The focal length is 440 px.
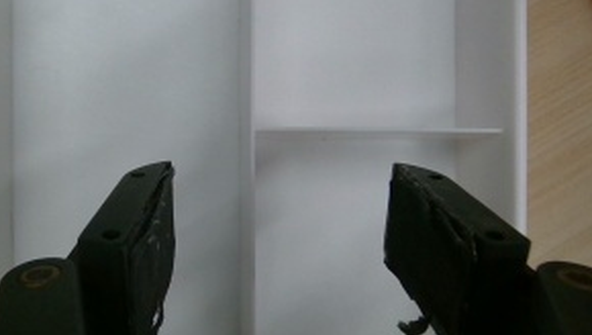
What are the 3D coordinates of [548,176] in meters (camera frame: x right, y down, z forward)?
(0.089, 0.003, 0.169)

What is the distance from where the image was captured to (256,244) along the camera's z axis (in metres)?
0.15

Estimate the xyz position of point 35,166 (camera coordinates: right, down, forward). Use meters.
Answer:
(-0.084, 0.000, 0.133)

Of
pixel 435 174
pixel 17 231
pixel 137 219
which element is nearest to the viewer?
pixel 137 219

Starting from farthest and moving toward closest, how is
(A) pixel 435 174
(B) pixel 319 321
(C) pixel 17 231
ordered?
(B) pixel 319 321 → (C) pixel 17 231 → (A) pixel 435 174

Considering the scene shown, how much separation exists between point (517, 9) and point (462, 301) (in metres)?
0.11

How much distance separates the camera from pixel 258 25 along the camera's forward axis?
14.9 centimetres

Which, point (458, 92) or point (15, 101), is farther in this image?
point (458, 92)

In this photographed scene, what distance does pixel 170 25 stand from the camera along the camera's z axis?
0.14 meters

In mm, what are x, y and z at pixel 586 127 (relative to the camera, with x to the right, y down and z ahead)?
(104, -14, 172)

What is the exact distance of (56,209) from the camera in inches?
5.30

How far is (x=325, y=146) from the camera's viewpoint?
154mm

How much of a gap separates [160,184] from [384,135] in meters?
0.09

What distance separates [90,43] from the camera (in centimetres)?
13.8

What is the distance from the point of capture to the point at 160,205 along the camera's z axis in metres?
0.09

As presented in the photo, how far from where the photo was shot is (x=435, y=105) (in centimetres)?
16.2

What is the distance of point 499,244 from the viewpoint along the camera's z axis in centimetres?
7.4

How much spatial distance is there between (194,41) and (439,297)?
107mm

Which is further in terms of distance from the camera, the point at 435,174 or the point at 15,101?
the point at 15,101

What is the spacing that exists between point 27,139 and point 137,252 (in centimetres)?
8.9

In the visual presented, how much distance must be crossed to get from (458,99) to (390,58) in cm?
2.8

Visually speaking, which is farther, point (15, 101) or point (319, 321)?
point (319, 321)

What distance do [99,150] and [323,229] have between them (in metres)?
0.08
